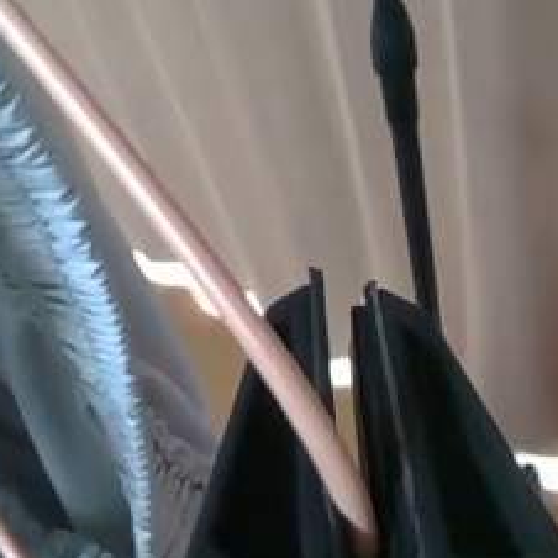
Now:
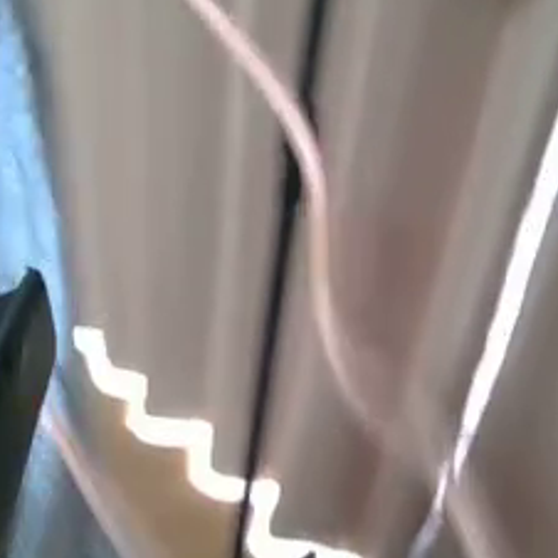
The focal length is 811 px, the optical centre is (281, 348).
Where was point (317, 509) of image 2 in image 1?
[524, 418]
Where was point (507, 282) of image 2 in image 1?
out of view
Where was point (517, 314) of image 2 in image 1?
out of view
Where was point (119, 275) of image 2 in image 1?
[253, 240]
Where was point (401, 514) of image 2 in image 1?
out of view
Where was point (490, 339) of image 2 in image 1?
out of view
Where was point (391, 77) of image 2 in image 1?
out of view
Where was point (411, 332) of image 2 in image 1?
out of view
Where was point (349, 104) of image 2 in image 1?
out of view
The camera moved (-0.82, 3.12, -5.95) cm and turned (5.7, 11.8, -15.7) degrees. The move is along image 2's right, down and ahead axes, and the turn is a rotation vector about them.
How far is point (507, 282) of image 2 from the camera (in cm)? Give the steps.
Match in image 1: out of view, so can't triangulate
Estimated depth ≈ 80.3 cm
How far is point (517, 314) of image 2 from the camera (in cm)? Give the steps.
Match in image 1: out of view, so can't triangulate
Estimated depth ≈ 81.2 cm
